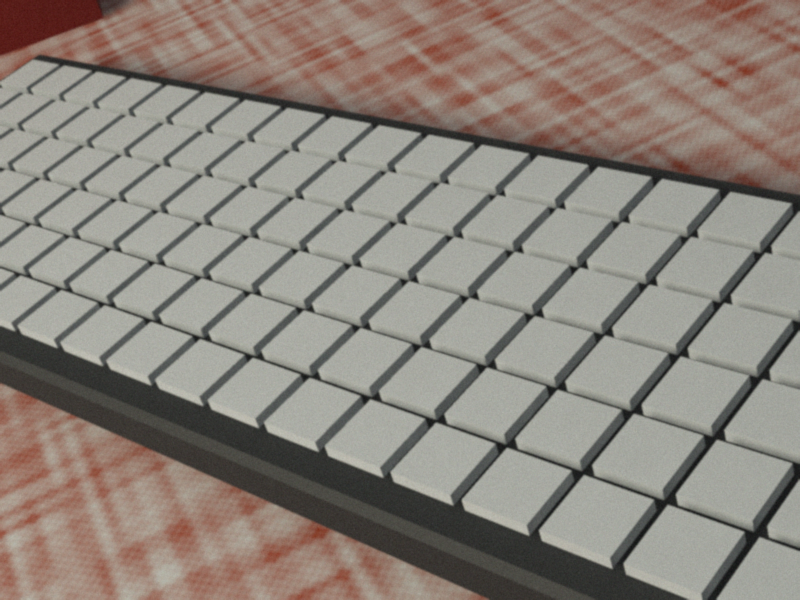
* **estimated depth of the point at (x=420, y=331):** 328mm
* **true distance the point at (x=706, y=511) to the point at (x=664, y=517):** 8mm
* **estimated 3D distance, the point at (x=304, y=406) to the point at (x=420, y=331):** 33mm
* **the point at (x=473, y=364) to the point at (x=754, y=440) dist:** 67mm
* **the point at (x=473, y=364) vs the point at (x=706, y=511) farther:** the point at (x=473, y=364)
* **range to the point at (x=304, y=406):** 317mm
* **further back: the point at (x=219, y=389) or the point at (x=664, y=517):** the point at (x=219, y=389)
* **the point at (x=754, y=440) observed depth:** 274mm
